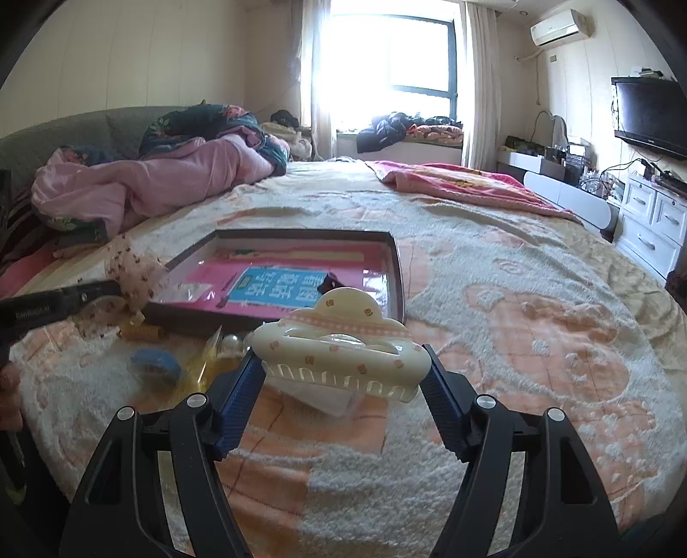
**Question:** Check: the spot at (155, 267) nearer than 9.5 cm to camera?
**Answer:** No.

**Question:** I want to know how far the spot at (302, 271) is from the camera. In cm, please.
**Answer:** 35.1 cm.

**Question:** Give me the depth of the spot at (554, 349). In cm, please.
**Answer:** 20.5 cm.

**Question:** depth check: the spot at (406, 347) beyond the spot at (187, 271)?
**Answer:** No.

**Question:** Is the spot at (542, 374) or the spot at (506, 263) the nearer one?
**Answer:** The spot at (542, 374).

